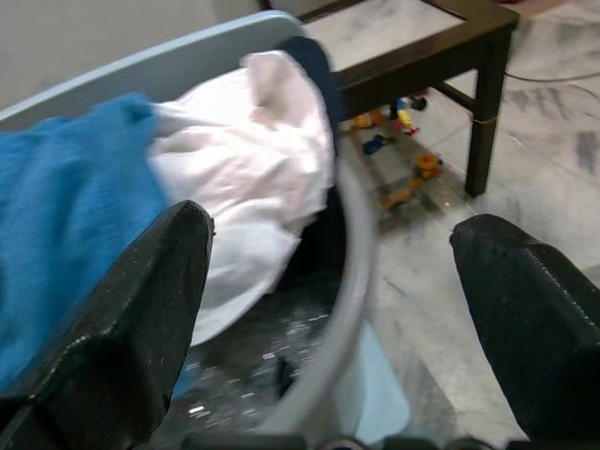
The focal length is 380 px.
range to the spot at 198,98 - 30.5 centimetres
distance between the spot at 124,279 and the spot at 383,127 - 118.5 centimetres
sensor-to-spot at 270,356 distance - 23.7 centimetres
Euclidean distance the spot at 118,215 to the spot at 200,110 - 13.4 centimetres
